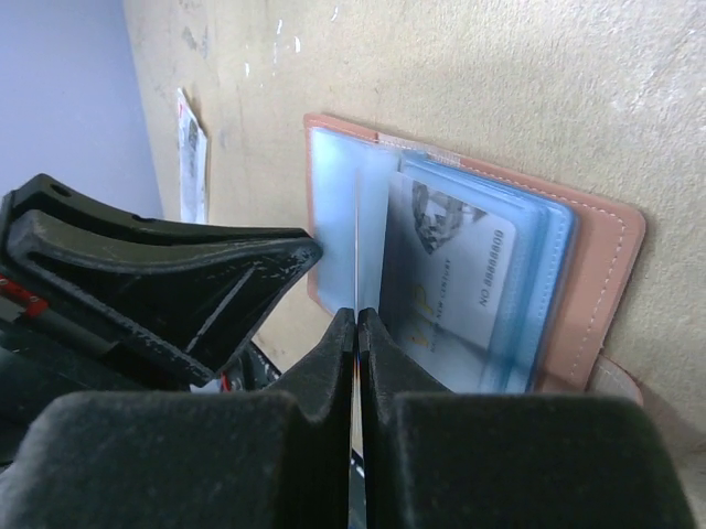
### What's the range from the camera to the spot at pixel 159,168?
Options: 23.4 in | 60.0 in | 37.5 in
23.4 in

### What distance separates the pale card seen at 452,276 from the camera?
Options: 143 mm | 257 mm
143 mm

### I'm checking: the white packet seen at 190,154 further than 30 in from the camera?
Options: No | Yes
No

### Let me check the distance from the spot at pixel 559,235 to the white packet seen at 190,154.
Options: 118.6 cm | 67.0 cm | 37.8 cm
37.8 cm

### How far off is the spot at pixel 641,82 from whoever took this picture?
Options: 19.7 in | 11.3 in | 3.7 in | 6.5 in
3.7 in

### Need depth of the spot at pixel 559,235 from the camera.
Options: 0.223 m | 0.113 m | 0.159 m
0.113 m

